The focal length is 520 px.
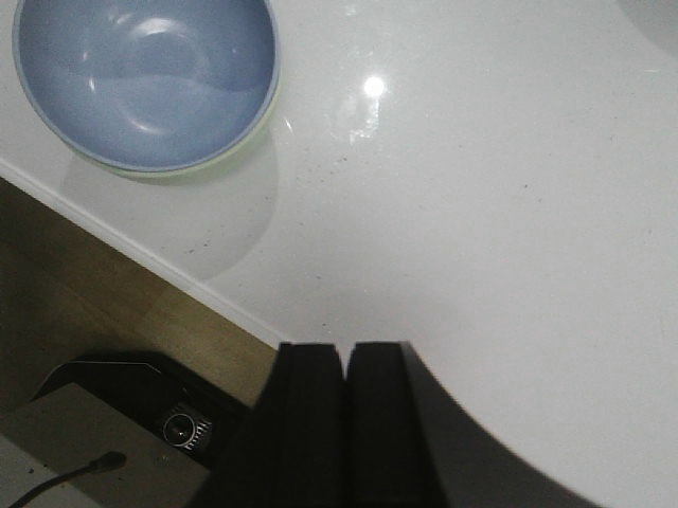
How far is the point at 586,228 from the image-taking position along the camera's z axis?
1.087 ft

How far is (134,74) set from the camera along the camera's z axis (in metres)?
0.338

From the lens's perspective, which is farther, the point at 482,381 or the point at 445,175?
the point at 445,175

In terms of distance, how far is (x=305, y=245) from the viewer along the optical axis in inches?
12.79

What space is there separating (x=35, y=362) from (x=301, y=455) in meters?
1.115

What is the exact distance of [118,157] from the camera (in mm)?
297

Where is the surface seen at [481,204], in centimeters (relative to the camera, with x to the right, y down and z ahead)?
(9.3, -2.4, 33.4)

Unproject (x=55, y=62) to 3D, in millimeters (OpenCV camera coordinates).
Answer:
(-158, -101, 297)

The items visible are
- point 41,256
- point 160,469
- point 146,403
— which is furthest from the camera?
point 41,256

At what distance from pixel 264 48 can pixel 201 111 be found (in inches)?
2.37

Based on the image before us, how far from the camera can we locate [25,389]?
1000 millimetres

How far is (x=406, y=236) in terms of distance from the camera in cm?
32.8

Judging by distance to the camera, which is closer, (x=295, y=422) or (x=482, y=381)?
(x=295, y=422)

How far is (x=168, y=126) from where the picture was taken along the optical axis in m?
0.331

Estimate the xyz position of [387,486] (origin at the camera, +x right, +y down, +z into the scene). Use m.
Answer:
(0.008, 0.036, 0.077)

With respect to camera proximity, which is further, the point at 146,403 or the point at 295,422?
the point at 146,403

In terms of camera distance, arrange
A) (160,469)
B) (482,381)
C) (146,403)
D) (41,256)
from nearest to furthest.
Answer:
(482,381), (160,469), (146,403), (41,256)

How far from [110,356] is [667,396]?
3.149 ft

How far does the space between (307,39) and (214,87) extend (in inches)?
3.08

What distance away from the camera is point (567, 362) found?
1.012 ft

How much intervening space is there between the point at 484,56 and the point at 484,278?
159 mm

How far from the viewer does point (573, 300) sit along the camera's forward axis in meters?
0.319

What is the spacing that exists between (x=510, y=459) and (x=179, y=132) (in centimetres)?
29.7
